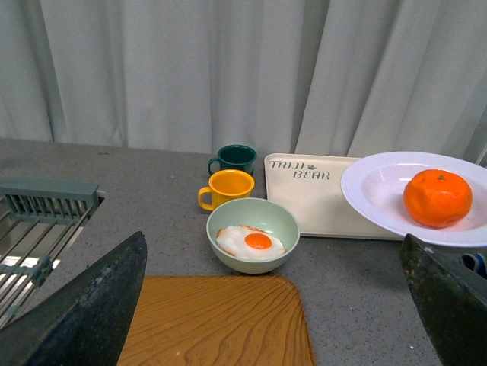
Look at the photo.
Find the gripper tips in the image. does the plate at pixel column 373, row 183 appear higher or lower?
Higher
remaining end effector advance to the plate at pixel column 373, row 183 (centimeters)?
34.0 cm
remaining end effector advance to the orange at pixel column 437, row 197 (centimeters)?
26.0 cm
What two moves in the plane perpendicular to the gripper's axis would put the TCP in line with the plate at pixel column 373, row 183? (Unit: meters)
Right: 0.197 m and down: 0.167 m
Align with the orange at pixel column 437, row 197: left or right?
Right
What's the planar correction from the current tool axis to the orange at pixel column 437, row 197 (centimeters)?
Right: 24.8 cm and down: 14.5 cm
